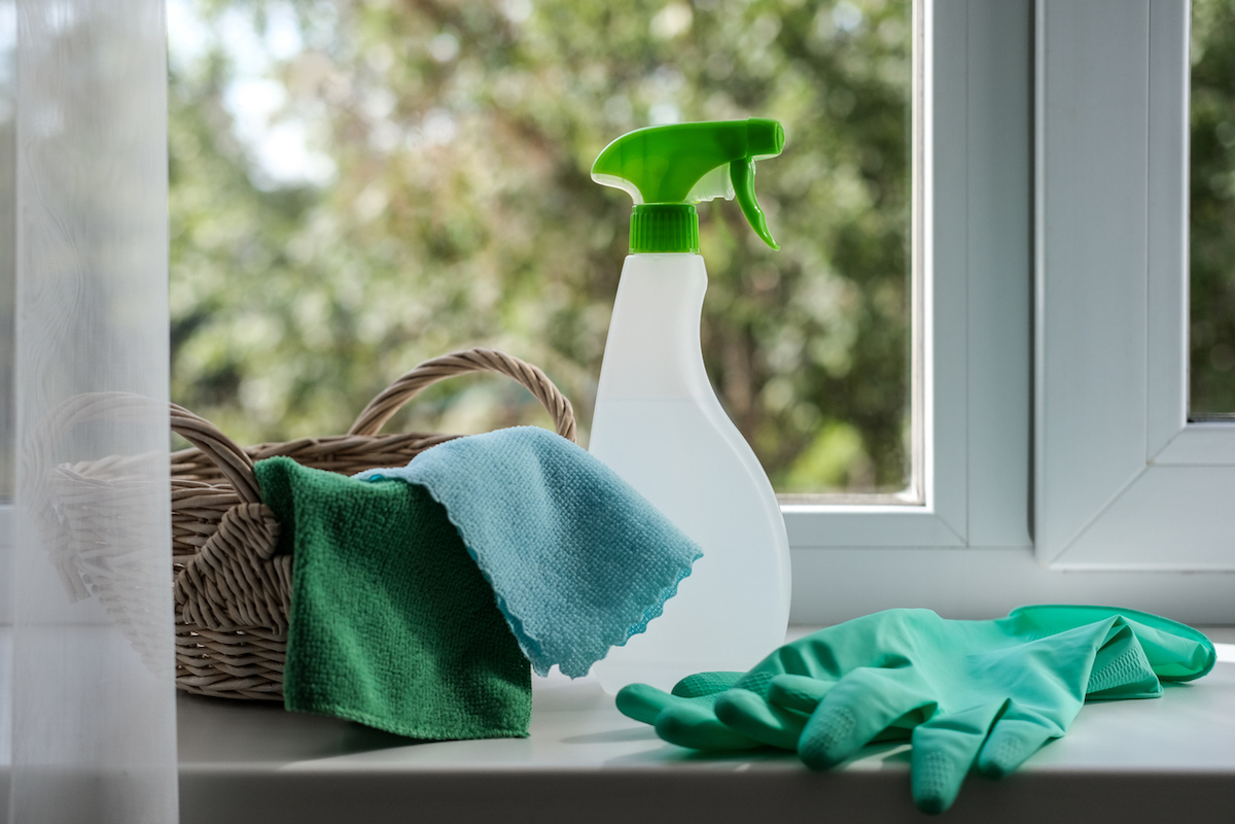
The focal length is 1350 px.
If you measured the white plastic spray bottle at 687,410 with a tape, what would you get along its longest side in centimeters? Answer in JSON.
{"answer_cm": 26.4}
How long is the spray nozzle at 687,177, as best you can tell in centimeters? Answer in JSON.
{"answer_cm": 9.2}
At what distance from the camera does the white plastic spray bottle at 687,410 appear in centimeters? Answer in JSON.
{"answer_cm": 66.3}
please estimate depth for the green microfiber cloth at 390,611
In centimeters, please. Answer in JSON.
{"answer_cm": 57.5}
